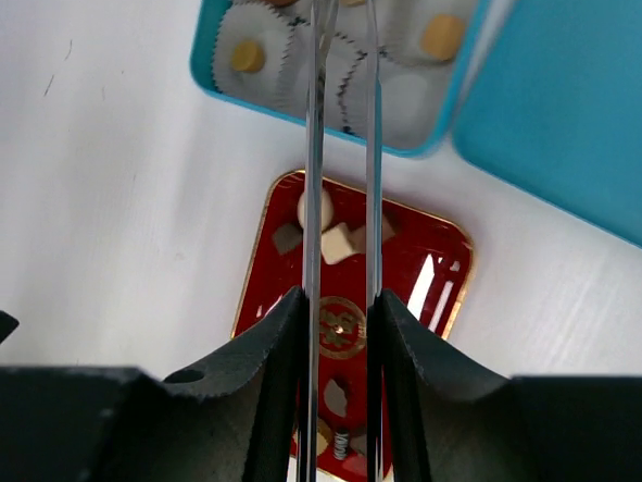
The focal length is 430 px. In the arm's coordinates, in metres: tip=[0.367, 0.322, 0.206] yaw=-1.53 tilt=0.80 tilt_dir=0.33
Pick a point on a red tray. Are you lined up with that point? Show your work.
Red tray: at (428, 256)
Where the gripper would land if lowered straight down: (414, 240)
Gap right in the image: about 0.012 m
Gap up in the image: about -0.011 m
Image right, in the arm's axes = (cos(yaw), sin(yaw)) = (cos(-1.53), sin(-1.53)) = (0.041, -0.999)
Image up, in the arm's axes = (-sin(yaw), cos(yaw)) = (0.999, 0.041)
Move = gap right * image right + gap up * image up = 0.012 * (0.041, -0.999) + (-0.011) * (0.999, 0.041) = (-0.010, -0.012) m
New position = tip + move = (0.367, 0.322) + (-0.010, -0.012) = (0.357, 0.310) m
Length of the move = sqrt((-0.010)^2 + (-0.012)^2) = 0.016 m
Lined up (within 0.02 m)? 0.016 < 0.02, so yes
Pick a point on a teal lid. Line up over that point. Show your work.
Teal lid: at (578, 113)
Where the gripper would land if lowered straight down: (414, 240)
Gap right in the image: about 0.109 m
Gap up in the image: about 0.091 m
Image right, in the arm's axes = (cos(yaw), sin(yaw)) = (cos(-1.53), sin(-1.53)) = (0.041, -0.999)
Image up, in the arm's axes = (-sin(yaw), cos(yaw)) = (0.999, 0.041)
Move = gap right * image right + gap up * image up = 0.109 * (0.041, -0.999) + 0.091 * (0.999, 0.041) = (0.095, -0.105) m
New position = tip + move = (0.367, 0.322) + (0.095, -0.105) = (0.462, 0.217) m
Length of the move = sqrt(0.095^2 + (-0.105)^2) = 0.142 m
Lined up before the move (within 0.02 m)? 0.142 >= 0.02, so no
